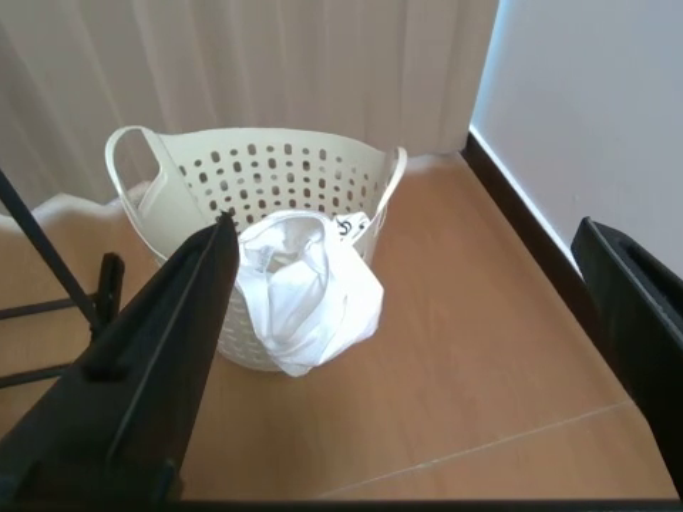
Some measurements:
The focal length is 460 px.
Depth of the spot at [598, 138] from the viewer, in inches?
32.4 in
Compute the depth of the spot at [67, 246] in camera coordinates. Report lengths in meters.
1.117 m
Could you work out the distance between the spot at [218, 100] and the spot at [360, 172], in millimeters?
457 mm
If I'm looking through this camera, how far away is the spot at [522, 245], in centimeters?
111.1 cm
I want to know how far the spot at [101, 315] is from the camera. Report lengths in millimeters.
951 mm
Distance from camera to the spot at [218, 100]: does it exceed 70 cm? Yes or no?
Yes
